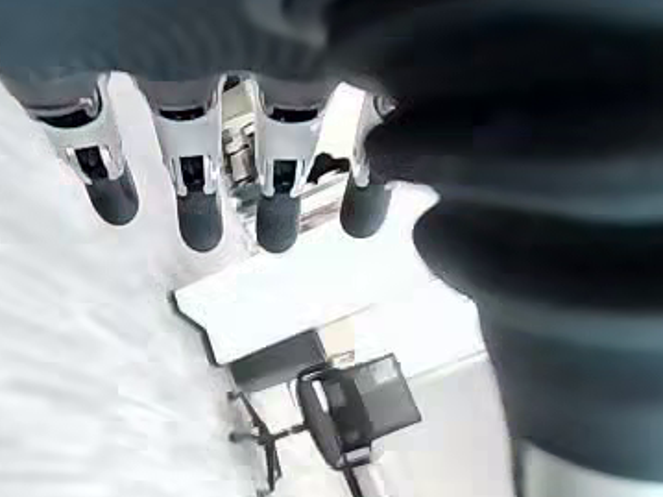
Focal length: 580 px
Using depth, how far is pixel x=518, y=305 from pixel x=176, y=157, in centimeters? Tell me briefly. The vector from pixel x=518, y=305 to pixel x=176, y=157 has a length of 13.1 cm.
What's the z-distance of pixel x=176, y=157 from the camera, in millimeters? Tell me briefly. The camera is separated from pixel x=176, y=157 by 175 mm.
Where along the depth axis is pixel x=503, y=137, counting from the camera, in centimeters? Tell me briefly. The distance from the camera to pixel x=503, y=137 is 6.1 cm.
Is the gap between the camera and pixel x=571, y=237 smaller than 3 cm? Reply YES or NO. NO
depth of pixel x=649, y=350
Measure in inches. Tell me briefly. The z-distance from the camera to pixel x=649, y=350 is 2.7 in.
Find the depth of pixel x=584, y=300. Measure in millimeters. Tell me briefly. The depth of pixel x=584, y=300 is 66 mm.
